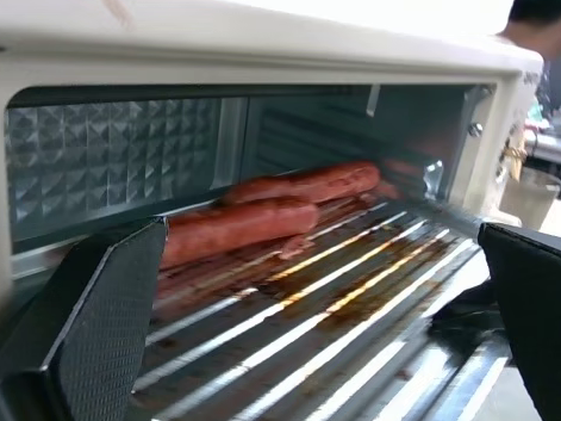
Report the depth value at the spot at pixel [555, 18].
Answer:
Roughly 99.0 cm.
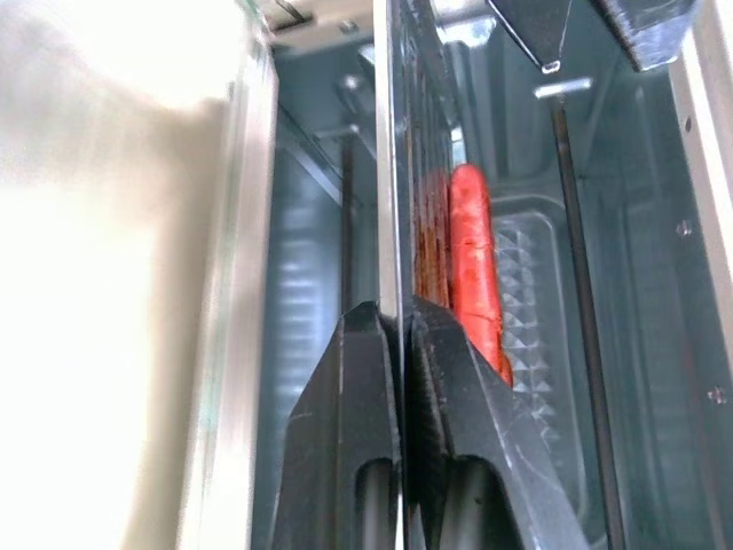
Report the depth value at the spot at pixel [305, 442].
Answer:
Roughly 6.0 cm.
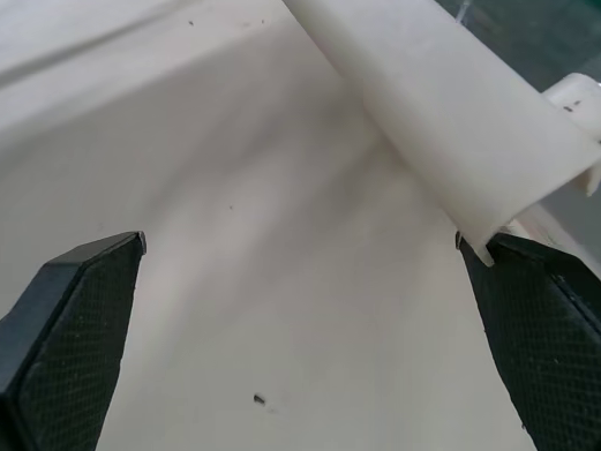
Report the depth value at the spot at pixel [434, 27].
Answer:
Roughly 10.1 cm.
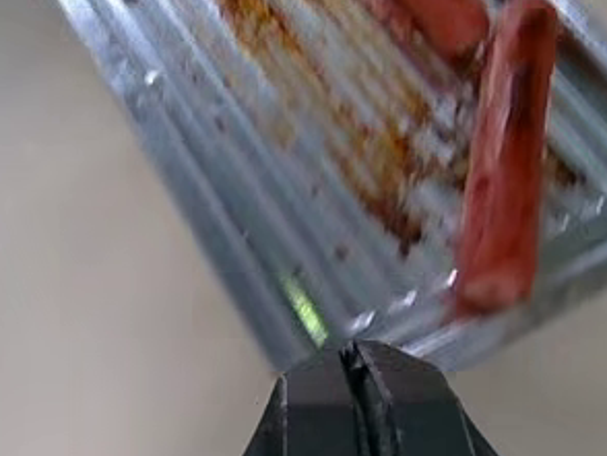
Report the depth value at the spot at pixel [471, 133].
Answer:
Roughly 22.7 cm.
